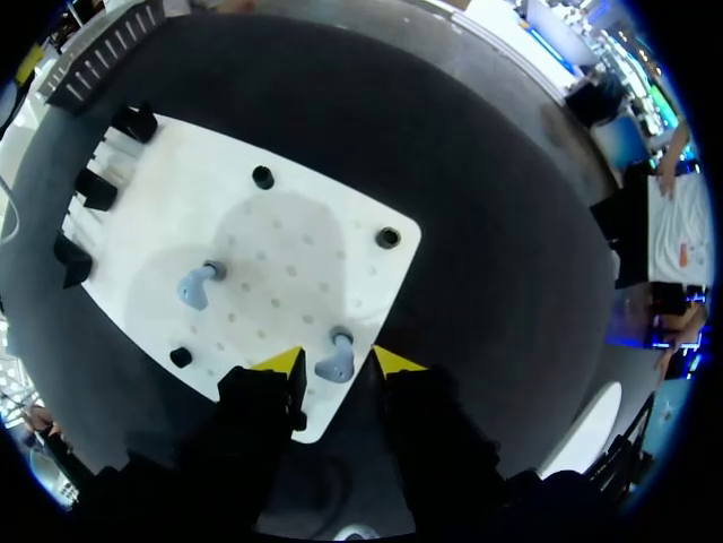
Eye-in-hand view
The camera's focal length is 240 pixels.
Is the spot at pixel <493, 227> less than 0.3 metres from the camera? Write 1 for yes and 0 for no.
1
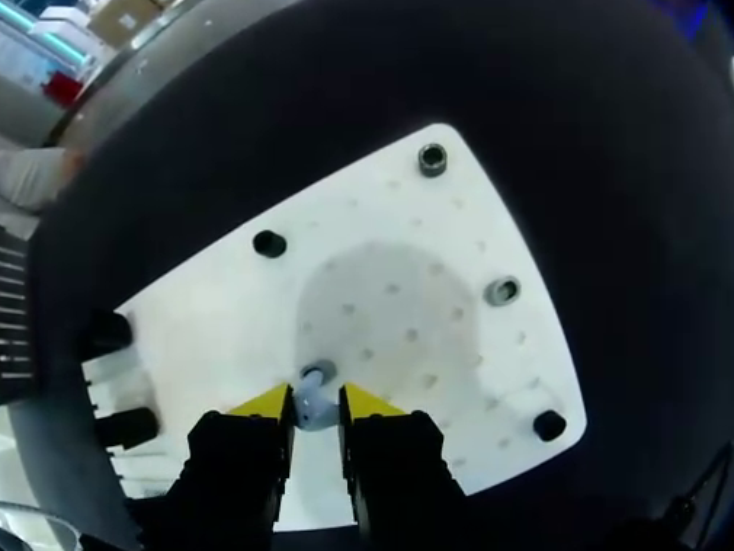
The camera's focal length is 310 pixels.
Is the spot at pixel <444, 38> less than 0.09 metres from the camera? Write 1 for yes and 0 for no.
0
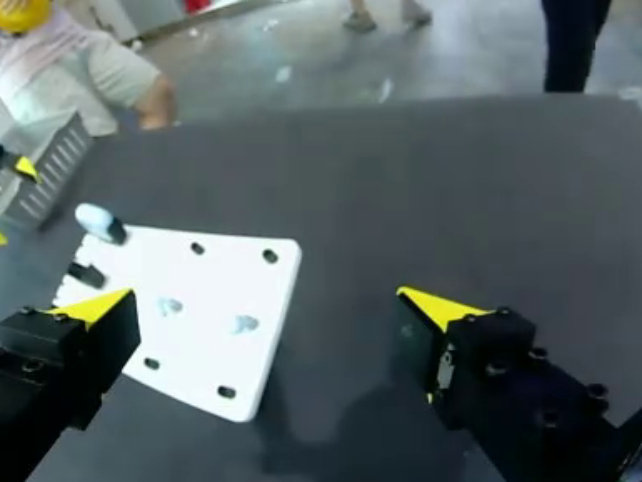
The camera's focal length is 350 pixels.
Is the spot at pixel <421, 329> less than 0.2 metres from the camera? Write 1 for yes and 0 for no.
1
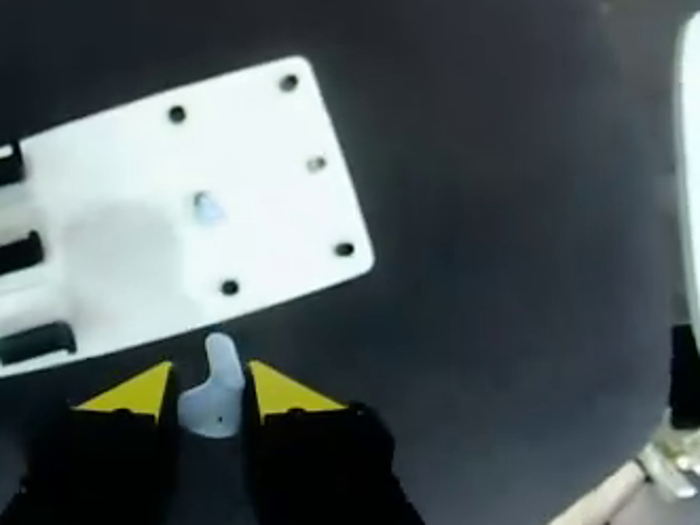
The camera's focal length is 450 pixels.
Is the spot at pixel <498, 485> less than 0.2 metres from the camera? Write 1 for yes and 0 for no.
0
